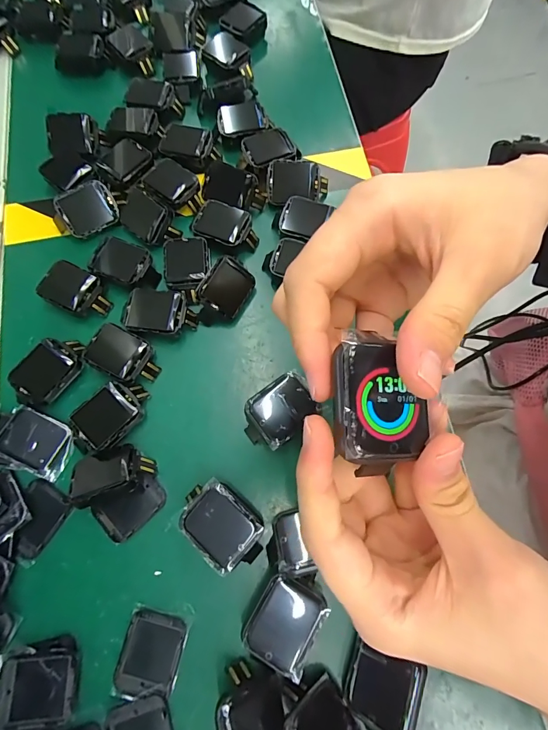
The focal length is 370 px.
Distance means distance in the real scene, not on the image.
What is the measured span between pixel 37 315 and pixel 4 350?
0.107ft

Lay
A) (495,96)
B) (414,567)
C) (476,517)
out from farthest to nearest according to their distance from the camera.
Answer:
(495,96)
(414,567)
(476,517)

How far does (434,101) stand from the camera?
4.437ft

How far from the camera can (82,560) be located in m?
0.22

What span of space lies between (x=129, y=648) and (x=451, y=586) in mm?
184

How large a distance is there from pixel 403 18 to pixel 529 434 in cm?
61.9

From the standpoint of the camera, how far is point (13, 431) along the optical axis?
0.23 meters

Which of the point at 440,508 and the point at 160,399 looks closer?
the point at 440,508

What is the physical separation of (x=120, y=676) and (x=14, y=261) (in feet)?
0.95

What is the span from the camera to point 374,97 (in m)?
0.65

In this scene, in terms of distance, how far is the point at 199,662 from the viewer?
0.21 metres

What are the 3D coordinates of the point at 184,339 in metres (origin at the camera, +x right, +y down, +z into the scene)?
(-0.064, -0.018, 0.266)

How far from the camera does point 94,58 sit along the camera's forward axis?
0.33 metres

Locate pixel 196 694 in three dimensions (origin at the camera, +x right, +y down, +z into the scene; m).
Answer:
(-0.043, 0.182, 0.203)

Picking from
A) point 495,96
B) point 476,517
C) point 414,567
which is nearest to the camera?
point 476,517

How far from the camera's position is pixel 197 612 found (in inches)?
8.43

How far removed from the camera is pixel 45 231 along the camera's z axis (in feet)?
0.96

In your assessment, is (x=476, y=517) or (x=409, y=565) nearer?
(x=476, y=517)

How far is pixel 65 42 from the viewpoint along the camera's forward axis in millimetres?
329

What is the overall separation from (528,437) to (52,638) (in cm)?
38.1

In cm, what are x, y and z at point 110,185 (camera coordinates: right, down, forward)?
(-12.9, -14.2, 29.1)

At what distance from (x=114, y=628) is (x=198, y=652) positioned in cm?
5.0

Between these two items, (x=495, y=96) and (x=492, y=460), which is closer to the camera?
(x=492, y=460)
